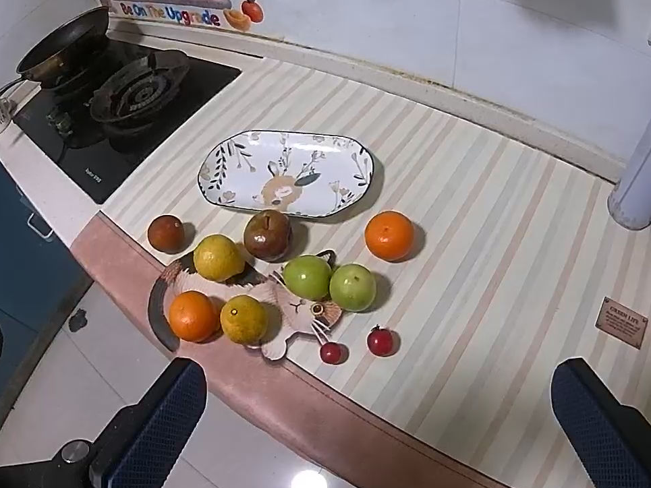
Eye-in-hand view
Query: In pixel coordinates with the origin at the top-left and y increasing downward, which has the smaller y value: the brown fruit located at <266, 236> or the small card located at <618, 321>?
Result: the brown fruit
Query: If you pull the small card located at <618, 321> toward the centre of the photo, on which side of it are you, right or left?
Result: left
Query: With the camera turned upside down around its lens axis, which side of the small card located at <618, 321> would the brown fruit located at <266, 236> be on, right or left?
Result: right
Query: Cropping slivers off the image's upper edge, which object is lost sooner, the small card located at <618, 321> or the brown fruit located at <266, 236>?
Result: the brown fruit
